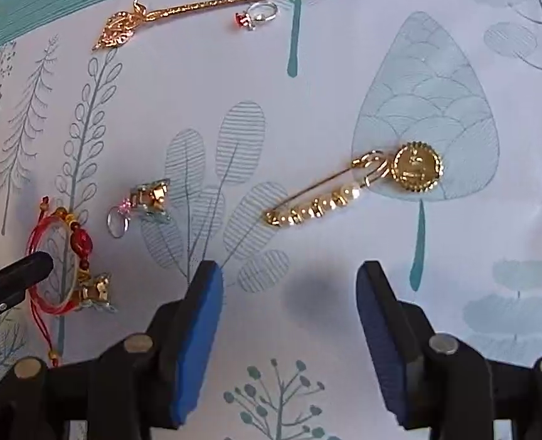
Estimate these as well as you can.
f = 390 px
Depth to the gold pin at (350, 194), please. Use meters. Roughly 0.144 m
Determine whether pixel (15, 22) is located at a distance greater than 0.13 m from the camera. Yes
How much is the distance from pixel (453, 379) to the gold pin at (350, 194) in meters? Roughly 0.088 m
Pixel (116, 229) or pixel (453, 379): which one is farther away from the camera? Pixel (116, 229)
